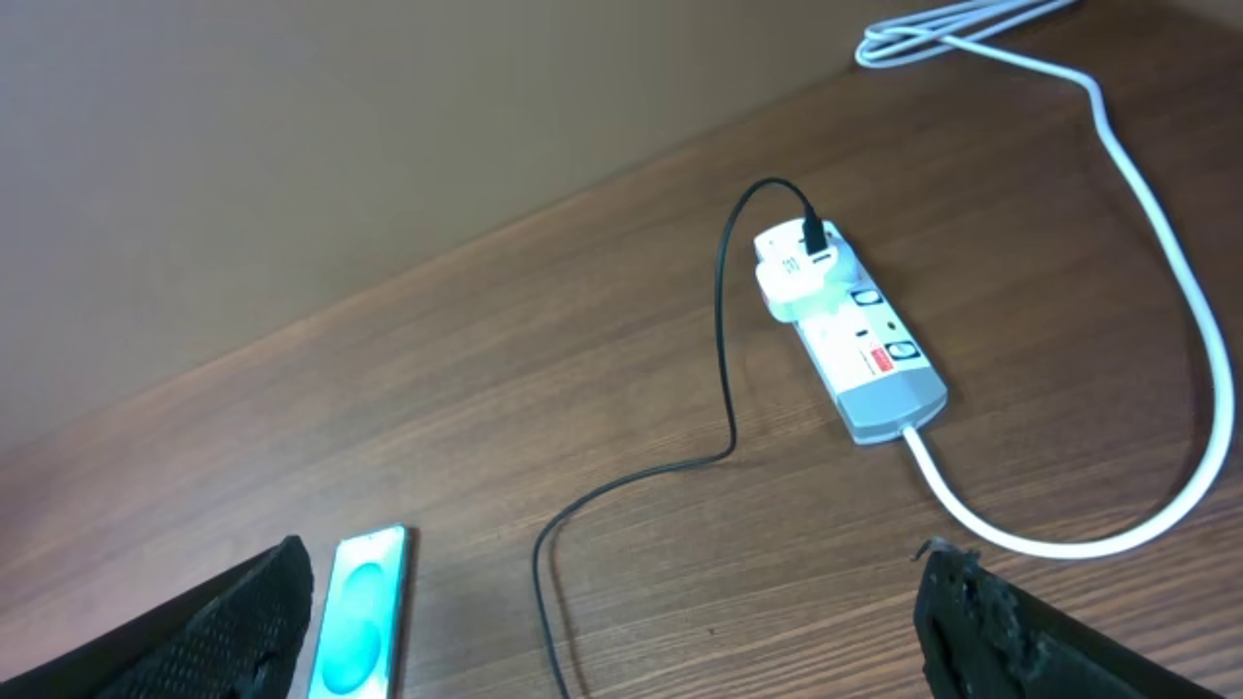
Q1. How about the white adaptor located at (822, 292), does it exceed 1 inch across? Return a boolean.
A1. True

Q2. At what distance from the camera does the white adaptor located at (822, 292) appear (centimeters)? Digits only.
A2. 44.9

